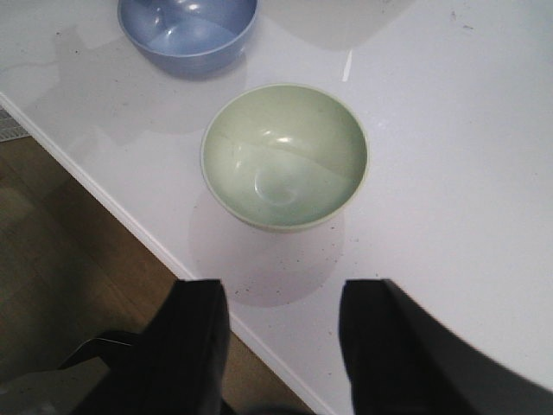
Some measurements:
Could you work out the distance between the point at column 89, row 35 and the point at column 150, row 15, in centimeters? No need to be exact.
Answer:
8 centimeters
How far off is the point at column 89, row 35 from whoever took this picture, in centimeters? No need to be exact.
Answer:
47 centimeters
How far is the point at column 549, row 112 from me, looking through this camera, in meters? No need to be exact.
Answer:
0.43 meters
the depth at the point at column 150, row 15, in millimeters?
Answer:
456 millimeters
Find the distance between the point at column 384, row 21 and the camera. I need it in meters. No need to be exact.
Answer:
0.48 meters
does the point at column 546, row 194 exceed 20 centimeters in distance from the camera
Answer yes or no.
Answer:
Yes
